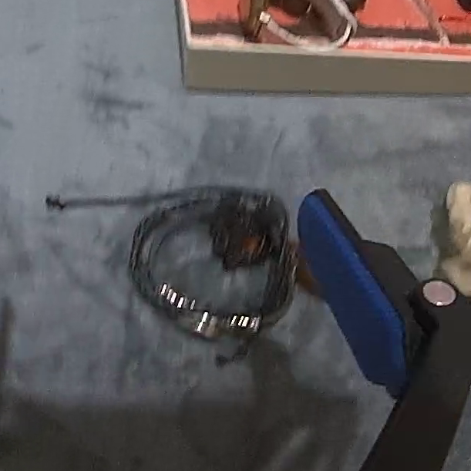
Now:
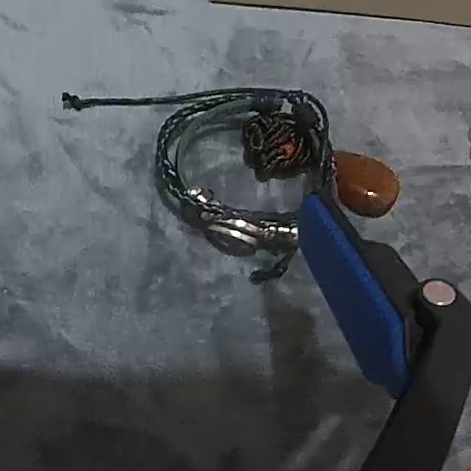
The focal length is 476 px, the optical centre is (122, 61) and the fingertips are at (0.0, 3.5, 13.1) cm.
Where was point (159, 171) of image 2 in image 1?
[134, 268]
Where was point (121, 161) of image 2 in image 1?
[101, 258]
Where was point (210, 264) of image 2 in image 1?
[181, 348]
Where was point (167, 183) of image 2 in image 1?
[141, 279]
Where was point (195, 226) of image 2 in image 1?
[166, 316]
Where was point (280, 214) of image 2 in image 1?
[241, 307]
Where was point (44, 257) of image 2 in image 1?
[33, 343]
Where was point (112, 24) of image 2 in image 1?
[91, 119]
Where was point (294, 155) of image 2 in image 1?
[257, 250]
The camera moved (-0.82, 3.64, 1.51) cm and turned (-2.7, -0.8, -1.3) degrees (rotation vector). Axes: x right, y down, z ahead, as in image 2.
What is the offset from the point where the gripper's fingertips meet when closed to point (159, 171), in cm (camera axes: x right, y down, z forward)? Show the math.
Same point in image 1: (134, 268)
Lens distortion: too large to triangulate
Depth ≈ 17.0 cm
Right of the camera = (x - centre x) * depth / focal length = (159 - 122) * 17.0 / 476 = 1.3 cm
Down from the camera = (y - centre y) * depth / focal length = (171 - 61) * 17.0 / 476 = 3.9 cm
Offset = (right, down, depth) - fingertips = (1.3, 3.9, 17.0) - (0.0, 3.5, 13.1) = (1.3, 0.4, 3.9) cm
Between the fingers? no
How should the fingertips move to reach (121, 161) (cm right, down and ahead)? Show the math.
Same point in image 1: (101, 258)
Lens distortion: too large to triangulate
Depth ≈ 18.0 cm
Right of the camera = (x - centre x) * depth / focal length = (121 - 122) * 18.0 / 476 = 0.0 cm
Down from the camera = (y - centre y) * depth / focal length = (161 - 61) * 18.0 / 476 = 3.8 cm
Offset = (right, down, depth) - fingertips = (0.0, 3.8, 18.0) - (0.0, 3.5, 13.1) = (0.0, 0.3, 4.9) cm
Between the fingers? no
